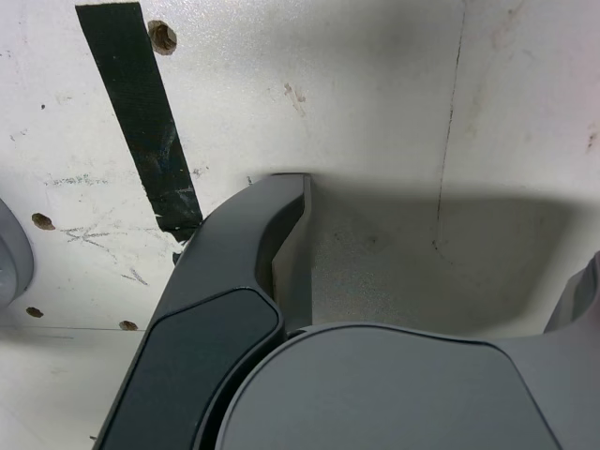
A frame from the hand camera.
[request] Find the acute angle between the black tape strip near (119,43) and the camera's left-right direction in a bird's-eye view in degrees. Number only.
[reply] 84
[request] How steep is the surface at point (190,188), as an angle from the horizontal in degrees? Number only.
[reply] 0
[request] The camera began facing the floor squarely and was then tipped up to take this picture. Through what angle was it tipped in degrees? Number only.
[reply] 36
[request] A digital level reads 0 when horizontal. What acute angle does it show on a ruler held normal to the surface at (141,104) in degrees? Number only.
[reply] 89
